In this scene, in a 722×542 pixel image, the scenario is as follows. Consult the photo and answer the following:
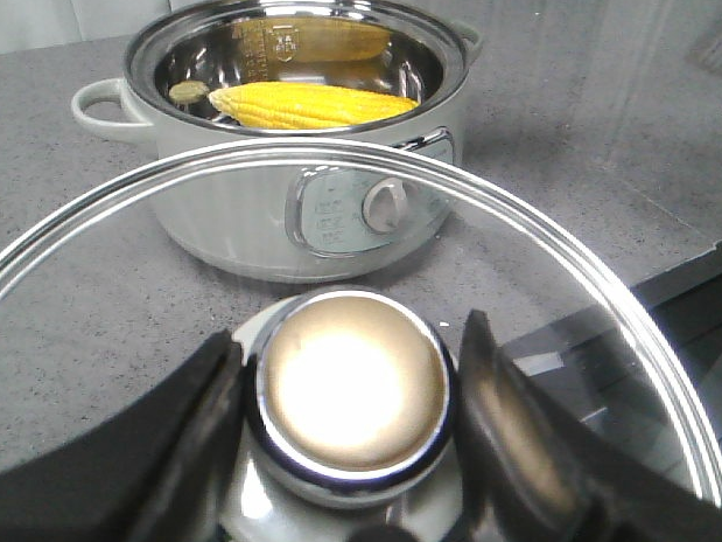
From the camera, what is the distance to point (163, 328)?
1.268 ft

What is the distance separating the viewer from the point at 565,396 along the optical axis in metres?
0.374

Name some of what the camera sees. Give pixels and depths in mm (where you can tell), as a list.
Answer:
- glass lid (349, 391)
- pot (298, 168)
- corn (316, 104): 435 mm

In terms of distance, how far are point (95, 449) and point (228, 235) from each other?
0.990 feet

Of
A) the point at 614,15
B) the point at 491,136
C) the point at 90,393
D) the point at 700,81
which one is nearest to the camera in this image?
the point at 90,393

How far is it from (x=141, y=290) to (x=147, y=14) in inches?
19.82

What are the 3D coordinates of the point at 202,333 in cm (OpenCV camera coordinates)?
(-10.6, 4.1, 38.4)

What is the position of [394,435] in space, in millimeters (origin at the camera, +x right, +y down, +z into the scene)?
(6, 30, 105)

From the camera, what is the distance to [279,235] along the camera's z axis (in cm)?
35.8

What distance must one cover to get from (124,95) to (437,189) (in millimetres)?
258

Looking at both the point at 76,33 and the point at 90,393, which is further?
the point at 76,33

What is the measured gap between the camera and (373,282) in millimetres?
423

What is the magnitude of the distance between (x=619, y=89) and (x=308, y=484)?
0.681 m

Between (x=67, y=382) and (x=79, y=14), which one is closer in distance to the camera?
(x=67, y=382)

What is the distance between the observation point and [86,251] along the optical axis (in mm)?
442

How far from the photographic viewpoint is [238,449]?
116 millimetres

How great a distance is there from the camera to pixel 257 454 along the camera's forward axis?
11.2 cm

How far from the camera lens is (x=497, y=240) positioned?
1.512ft
